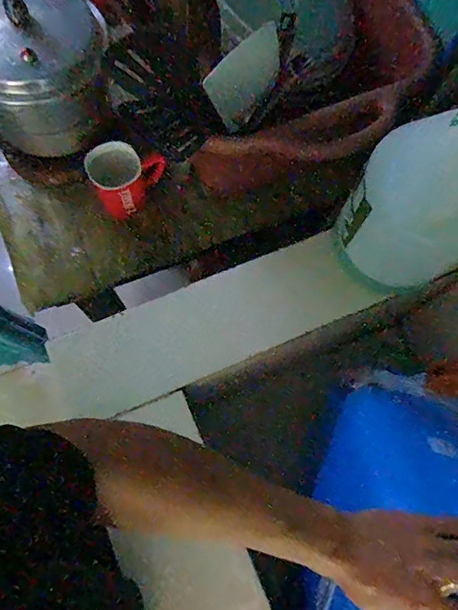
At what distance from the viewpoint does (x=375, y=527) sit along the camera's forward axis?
37.6cm

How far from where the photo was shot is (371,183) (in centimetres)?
46.8

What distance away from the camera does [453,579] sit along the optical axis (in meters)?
0.34

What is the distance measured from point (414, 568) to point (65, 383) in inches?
17.63

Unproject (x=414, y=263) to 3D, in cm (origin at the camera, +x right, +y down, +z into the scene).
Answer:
(20.3, -4.5, 49.0)

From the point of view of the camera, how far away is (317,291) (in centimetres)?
64.4

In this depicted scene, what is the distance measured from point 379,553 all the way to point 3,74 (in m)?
0.68

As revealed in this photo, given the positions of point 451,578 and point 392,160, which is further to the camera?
point 392,160

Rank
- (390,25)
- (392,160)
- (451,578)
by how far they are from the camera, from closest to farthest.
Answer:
(451,578) → (392,160) → (390,25)

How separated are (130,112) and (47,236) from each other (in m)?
0.23

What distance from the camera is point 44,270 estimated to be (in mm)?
697

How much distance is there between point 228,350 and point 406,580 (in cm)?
37.4

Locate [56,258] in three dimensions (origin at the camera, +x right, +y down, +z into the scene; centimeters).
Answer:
(-26.9, -7.2, 69.4)

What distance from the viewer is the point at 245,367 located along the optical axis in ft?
1.90

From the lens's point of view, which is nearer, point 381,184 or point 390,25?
point 381,184

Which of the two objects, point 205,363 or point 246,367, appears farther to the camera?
point 205,363

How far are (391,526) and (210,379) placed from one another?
0.27 m

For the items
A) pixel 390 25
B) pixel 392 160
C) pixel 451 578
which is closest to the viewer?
pixel 451 578

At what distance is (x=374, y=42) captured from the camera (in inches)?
25.92

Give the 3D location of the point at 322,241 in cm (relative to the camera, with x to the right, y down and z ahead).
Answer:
(13.1, -8.9, 62.6)

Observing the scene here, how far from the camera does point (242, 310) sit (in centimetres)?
65.2

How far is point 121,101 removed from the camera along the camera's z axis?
25.45 inches

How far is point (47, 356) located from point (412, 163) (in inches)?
19.42
